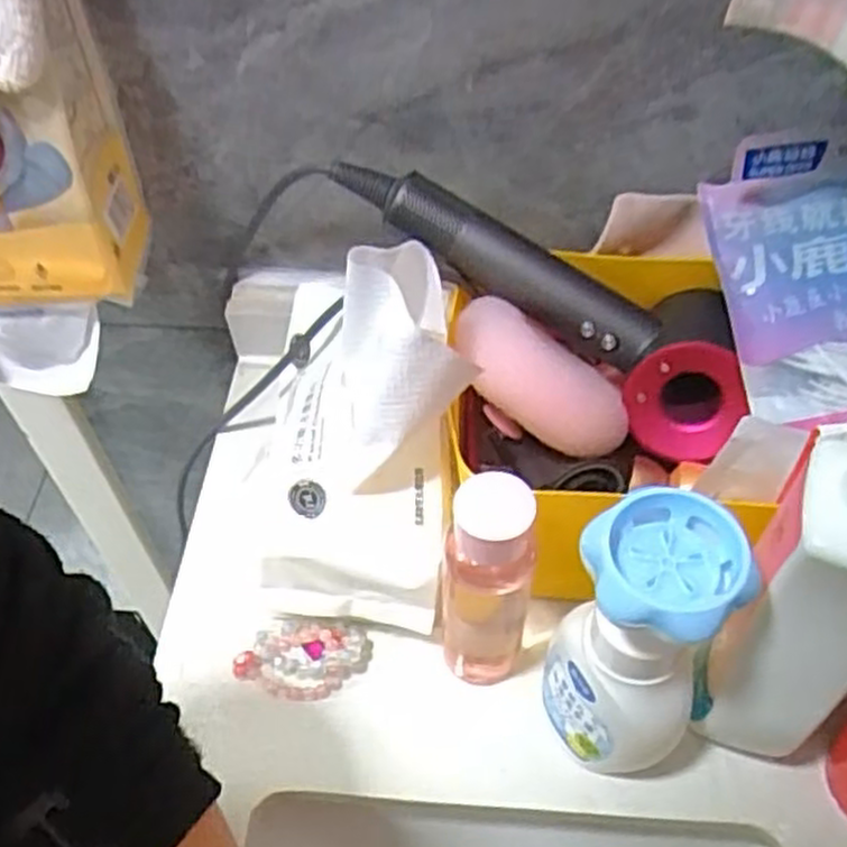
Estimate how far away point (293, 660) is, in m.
0.505
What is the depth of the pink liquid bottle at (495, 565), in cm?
45.9
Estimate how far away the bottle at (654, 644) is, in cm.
42.5
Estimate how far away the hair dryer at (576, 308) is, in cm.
52.0
